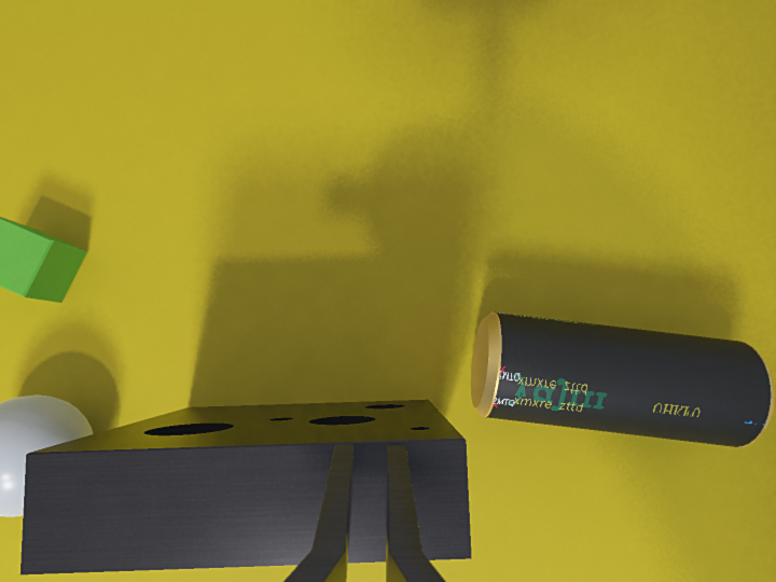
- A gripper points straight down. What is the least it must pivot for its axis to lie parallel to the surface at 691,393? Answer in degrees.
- 84 degrees.
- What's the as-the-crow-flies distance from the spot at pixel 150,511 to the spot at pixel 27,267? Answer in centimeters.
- 17cm.
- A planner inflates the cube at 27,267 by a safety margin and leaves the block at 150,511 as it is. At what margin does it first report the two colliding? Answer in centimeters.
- 9cm.
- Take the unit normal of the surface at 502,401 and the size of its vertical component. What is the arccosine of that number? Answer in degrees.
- 39 degrees.
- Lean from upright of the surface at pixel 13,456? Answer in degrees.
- 67 degrees.
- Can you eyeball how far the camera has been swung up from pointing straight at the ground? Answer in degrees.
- 7 degrees.
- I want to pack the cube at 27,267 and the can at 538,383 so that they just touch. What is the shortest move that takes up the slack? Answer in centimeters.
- 22cm.
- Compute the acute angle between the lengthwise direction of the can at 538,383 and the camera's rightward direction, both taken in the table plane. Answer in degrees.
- 7 degrees.
